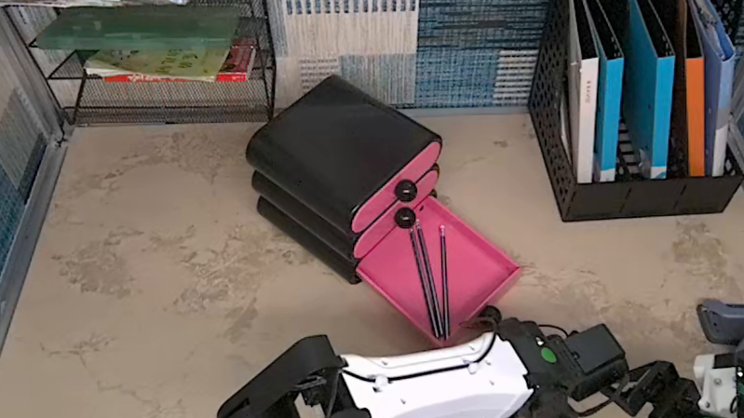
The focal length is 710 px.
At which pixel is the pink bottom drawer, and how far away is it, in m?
(479, 268), 1.019 m
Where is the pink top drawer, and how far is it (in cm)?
(405, 178), 92.4 cm
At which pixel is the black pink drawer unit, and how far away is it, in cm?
(358, 199), 88.4 cm
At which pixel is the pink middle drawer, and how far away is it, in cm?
(382, 225), 94.9 cm
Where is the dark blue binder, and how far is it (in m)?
(714, 39), 0.900 m
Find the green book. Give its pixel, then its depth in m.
(84, 32), 1.000 m
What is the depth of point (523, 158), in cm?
117.3
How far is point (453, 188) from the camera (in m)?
1.133
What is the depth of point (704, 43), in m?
0.885
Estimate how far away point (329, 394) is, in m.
0.547
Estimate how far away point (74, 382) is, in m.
0.940
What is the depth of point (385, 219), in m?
0.949
